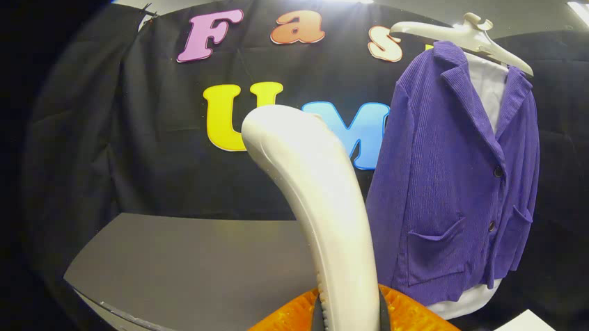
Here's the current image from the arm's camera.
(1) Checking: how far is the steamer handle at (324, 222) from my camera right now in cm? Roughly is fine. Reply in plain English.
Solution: Judging by eye, the steamer handle at (324, 222) is 10 centimeters from the camera.
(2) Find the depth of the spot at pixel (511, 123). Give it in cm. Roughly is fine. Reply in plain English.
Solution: The spot at pixel (511, 123) has a depth from the camera of 27 centimeters.
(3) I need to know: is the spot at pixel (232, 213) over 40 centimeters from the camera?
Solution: Yes.
